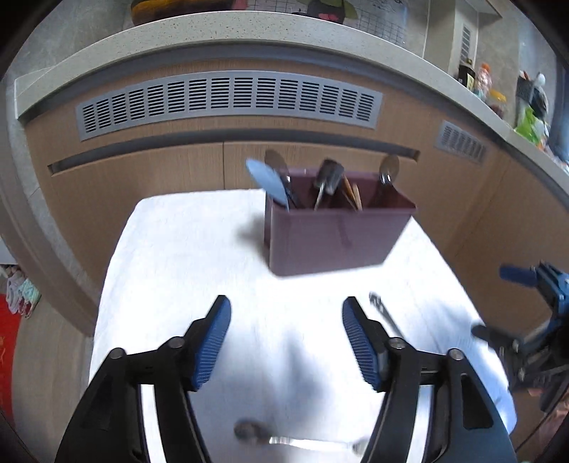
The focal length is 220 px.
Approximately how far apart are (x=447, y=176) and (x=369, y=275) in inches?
18.18

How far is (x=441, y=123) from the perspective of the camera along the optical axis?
368 mm

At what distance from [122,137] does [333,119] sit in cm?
39.0

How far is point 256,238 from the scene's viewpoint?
0.319 meters

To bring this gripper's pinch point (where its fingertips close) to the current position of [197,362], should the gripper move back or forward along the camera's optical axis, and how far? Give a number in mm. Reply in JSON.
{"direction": "back", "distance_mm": 68}

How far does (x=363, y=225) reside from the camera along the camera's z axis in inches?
9.23

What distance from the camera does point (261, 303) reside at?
0.243m

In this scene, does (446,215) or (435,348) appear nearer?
(435,348)

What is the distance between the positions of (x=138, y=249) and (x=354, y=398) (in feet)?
1.092

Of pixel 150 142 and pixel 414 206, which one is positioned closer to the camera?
pixel 414 206

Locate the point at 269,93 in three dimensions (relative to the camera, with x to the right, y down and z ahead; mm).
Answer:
(-26, -242, 300)

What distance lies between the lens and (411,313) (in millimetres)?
248

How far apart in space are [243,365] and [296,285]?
11.8 cm

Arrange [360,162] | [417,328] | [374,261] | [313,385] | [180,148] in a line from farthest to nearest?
1. [360,162]
2. [180,148]
3. [374,261]
4. [417,328]
5. [313,385]

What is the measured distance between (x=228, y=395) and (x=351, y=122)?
17.83 inches

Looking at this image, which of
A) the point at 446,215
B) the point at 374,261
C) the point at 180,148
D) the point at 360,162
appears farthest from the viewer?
the point at 446,215

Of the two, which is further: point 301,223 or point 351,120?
point 351,120

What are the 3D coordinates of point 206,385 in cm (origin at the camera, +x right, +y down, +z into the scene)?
(-7.5, 13.7, 16.6)

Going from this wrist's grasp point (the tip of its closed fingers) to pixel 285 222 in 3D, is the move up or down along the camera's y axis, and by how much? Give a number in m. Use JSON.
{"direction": "up", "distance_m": 0.053}

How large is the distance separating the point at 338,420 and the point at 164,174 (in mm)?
459

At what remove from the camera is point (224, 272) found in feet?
0.876

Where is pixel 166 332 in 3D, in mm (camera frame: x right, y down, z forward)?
(-129, 98, 197)

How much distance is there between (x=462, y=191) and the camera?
0.534 meters

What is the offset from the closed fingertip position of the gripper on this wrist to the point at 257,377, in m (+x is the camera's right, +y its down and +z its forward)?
(-0.027, 0.097, 0.050)

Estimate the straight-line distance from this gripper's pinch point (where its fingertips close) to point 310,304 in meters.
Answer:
0.129

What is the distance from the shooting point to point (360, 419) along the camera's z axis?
15.2cm

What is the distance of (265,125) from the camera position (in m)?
0.341
